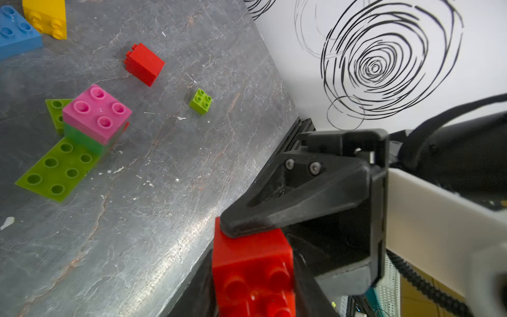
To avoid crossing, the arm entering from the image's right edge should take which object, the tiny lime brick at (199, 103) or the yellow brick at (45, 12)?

the tiny lime brick

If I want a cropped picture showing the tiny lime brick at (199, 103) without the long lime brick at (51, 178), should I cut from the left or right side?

left

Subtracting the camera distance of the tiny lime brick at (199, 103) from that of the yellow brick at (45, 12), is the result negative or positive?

negative

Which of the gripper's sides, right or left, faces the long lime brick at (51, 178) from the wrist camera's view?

left

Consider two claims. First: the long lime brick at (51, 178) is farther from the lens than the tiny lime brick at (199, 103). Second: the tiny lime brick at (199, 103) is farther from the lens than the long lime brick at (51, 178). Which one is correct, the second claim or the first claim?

the second claim

